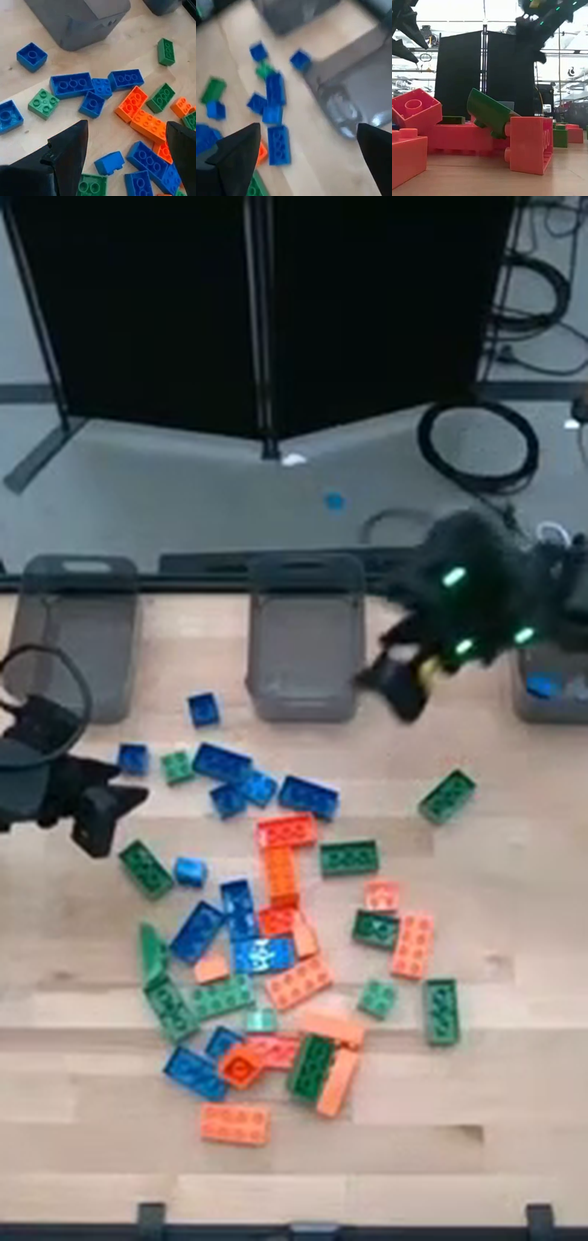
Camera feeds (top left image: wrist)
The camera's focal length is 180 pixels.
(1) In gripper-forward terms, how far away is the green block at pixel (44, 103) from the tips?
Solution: 14.0 cm forward.
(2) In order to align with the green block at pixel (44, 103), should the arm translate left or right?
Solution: Left, I think.
